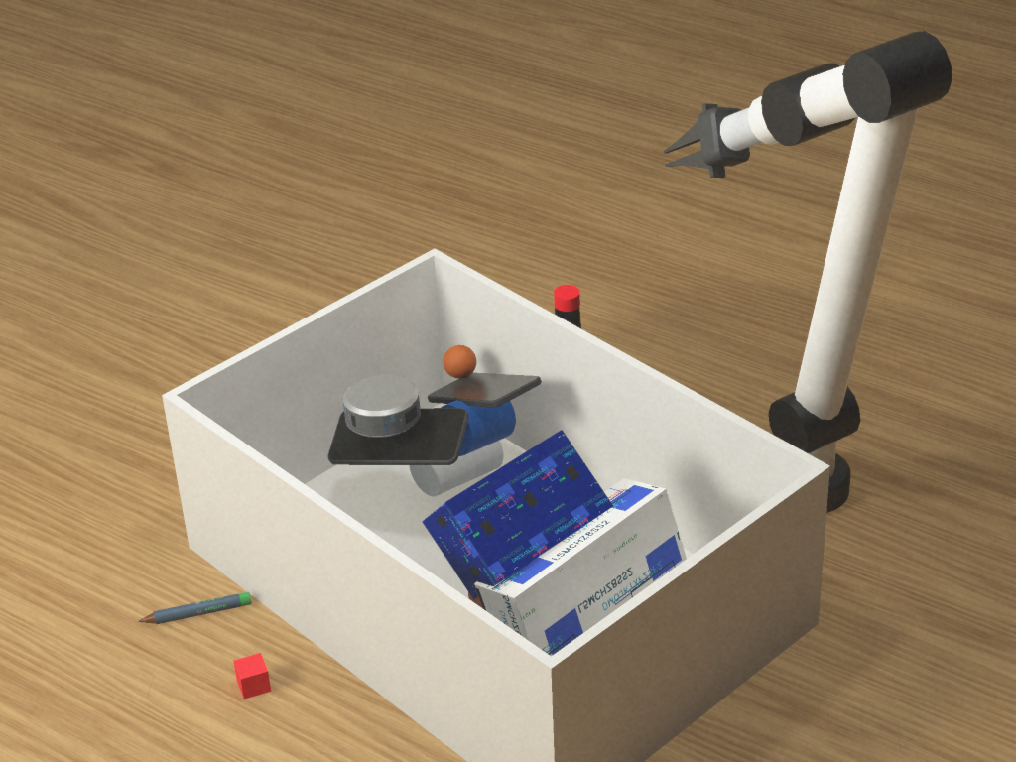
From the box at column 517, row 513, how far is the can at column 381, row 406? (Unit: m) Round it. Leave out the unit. 0.3
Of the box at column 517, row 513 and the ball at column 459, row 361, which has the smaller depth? box
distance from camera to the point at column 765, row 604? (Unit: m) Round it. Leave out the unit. 2.0
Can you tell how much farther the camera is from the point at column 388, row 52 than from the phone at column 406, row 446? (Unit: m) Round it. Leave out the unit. 1.0
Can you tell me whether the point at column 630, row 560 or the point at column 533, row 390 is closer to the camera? point at column 630, row 560
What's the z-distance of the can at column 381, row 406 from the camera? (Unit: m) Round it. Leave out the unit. 2.2
